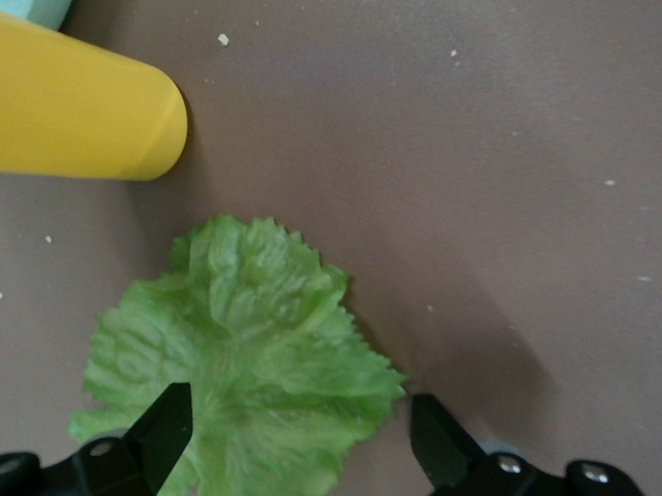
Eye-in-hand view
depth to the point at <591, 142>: 112 mm
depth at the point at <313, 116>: 144 mm
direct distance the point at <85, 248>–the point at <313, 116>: 138 mm
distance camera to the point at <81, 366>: 211 mm
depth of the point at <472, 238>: 128 mm
